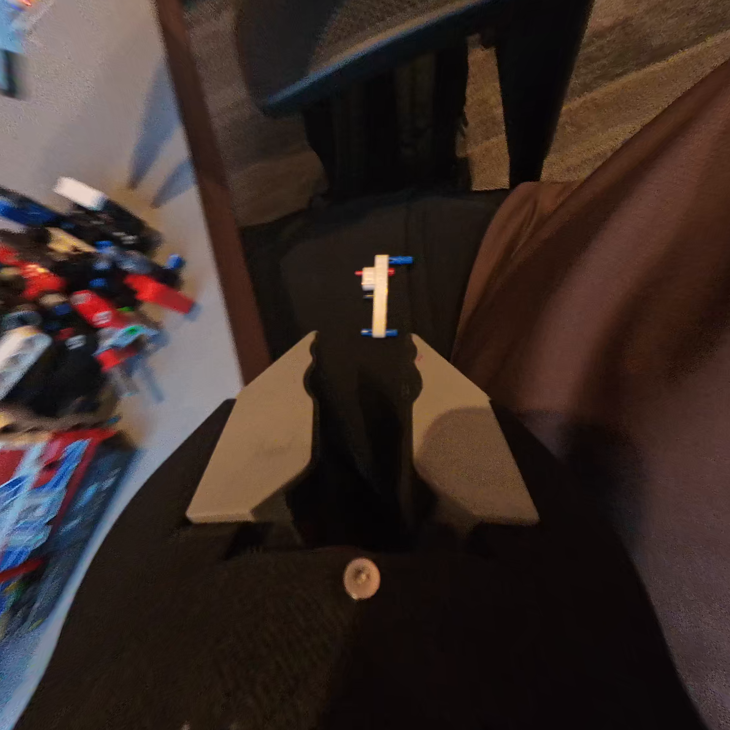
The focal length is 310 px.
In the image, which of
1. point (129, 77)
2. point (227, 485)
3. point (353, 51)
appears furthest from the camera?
point (129, 77)

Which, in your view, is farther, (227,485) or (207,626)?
(227,485)

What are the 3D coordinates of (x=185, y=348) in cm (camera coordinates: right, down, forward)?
(-8.7, -0.8, 14.8)

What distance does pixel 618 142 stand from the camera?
739 mm

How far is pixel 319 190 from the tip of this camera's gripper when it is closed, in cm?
90.0

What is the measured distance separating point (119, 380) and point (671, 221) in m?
0.198

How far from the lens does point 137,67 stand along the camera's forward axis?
0.176 metres

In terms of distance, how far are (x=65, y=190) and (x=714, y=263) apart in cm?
23.2

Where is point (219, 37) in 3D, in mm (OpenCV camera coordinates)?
(-497, -1116, 1043)

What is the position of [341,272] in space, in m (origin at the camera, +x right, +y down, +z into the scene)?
(-0.017, -0.068, 0.223)

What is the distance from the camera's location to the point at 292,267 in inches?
9.11

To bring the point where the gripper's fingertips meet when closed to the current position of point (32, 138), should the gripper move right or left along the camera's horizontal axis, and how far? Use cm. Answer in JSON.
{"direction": "left", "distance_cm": 20.6}

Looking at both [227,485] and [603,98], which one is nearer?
[227,485]

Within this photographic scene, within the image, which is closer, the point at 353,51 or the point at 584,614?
the point at 584,614

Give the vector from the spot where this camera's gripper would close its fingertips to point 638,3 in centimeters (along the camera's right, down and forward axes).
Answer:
(67.9, -88.0, 60.7)

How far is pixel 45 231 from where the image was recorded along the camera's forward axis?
0.474 feet

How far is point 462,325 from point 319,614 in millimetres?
185

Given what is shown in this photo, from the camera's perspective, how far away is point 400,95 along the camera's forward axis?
1.654 feet

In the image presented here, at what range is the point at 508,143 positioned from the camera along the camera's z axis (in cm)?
28.8

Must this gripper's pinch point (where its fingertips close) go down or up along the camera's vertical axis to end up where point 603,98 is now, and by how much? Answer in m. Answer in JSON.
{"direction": "up", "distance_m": 0.643}

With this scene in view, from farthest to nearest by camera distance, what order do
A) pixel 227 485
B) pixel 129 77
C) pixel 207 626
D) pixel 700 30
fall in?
pixel 700 30 > pixel 129 77 > pixel 227 485 > pixel 207 626

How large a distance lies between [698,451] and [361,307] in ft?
0.590

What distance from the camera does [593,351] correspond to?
8.2cm

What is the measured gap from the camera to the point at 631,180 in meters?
0.097

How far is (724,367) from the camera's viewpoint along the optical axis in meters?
0.061

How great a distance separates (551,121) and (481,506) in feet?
1.051

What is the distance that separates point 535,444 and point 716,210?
2.69 inches
